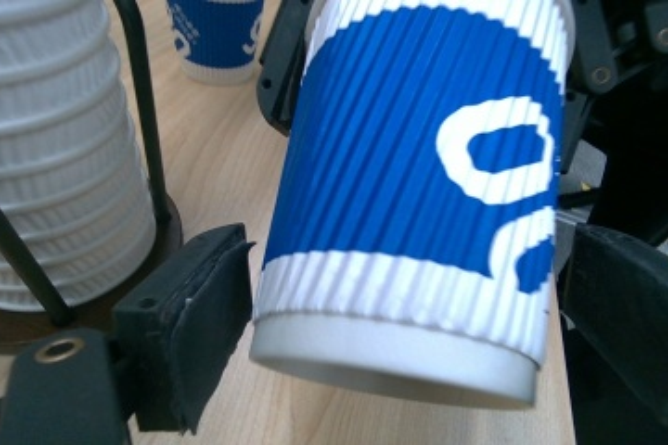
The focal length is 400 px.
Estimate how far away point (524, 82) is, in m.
0.075
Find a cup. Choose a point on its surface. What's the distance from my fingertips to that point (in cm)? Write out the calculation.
Where the fingertips would meet: pixel (402, 245), depth ≈ 11.2 cm
Cup: pixel (216, 23), depth ≈ 28.0 cm
Forward = object depth - fingertip depth = 28.0 - 11.2 = 16.8 cm
Right of the fingertips ≈ -11.5 cm
Down from the fingertips ≈ -14.6 cm
Straight-line distance = √(forward² + right² + down²) = √(16.8² + (-11.5)² + (-14.6)²) = 25.1 cm
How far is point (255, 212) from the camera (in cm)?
24.2
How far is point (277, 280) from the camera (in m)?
0.073
